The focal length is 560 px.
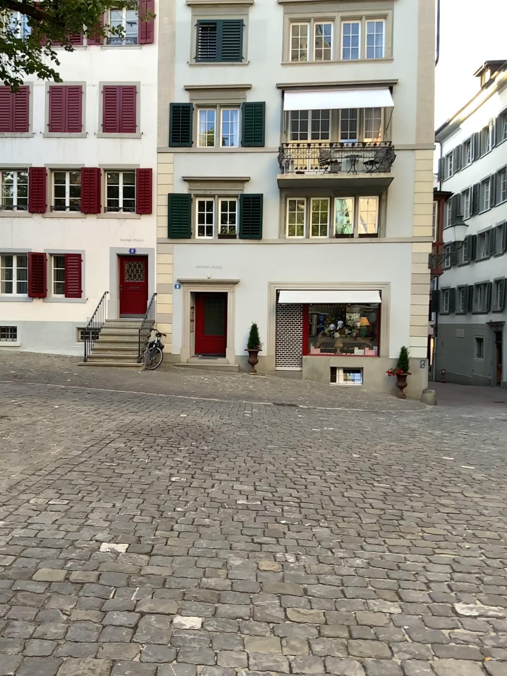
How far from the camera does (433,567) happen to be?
321 cm

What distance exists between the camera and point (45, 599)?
2.59 meters

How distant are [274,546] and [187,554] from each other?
533 millimetres

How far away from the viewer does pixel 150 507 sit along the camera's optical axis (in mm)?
3908

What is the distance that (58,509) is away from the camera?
3.72m

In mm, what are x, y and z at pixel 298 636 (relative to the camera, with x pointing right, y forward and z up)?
(193, 2369, -1287)

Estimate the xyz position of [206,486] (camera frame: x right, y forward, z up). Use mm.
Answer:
(-372, 4500, -1242)

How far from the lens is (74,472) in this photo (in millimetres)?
4504

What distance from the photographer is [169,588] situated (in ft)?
9.02

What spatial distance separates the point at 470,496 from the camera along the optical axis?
4.73m

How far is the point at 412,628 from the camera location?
2.53 m

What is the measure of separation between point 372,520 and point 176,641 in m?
2.05

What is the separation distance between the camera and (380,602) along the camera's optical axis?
2748mm

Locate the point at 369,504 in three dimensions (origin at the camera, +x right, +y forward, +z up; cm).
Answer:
(91, 435, -134)
